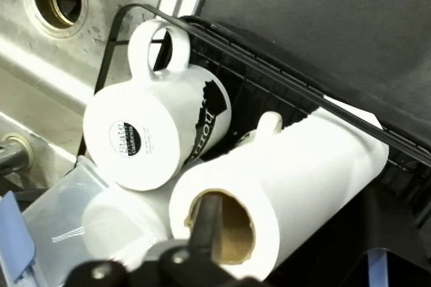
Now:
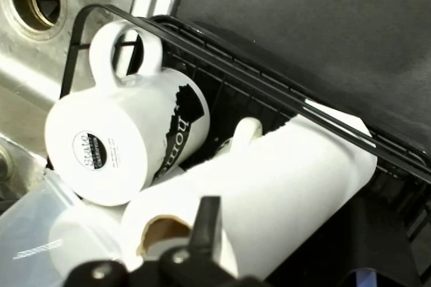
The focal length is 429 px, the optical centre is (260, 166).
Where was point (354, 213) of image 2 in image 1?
[367, 201]
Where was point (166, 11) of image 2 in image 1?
[191, 12]
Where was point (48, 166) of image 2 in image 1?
[82, 153]
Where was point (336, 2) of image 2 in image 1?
[352, 7]
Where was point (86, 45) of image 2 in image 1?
[123, 41]
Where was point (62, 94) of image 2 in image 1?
[98, 87]
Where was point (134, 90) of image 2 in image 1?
[165, 84]
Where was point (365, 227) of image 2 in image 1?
[378, 213]
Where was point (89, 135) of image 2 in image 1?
[125, 124]
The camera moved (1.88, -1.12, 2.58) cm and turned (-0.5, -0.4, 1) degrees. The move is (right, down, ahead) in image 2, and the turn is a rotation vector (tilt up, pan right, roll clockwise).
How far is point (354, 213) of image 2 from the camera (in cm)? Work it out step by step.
Match in image 1: (367, 201)
Lens distortion: small
Without the rotation = (367, 201) rotated by (0.5, 0.4, -1) degrees = (371, 195)
Parallax in y = 195 − 213 = -18 px
Pixels from centre = 195 − 166 = 29 px
Depth = (focal length × move down − pixels from centre × move ahead) ÷ parallax = (429 × (-1.12) − 29 × 2.58) ÷ (-18) = (-480.48 − 74.82) ÷ (-18) = -555.3 ÷ (-18) = 30.8 cm
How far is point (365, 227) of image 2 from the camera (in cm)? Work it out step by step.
Match in image 1: (378, 213)
Lens distortion: small
Without the rotation = (378, 213) rotated by (0.5, 0.4, -1) degrees = (382, 207)
Parallax in y = 207 − 227 = -20 px
Pixels from centre = 207 − 166 = 41 px
Depth = (focal length × move down − pixels from centre × move ahead) ÷ parallax = (429 × (-1.12) − 41 × 2.58) ÷ (-20) = (-480.48 − 105.78) ÷ (-20) = -586.26 ÷ (-20) = 29.3 cm
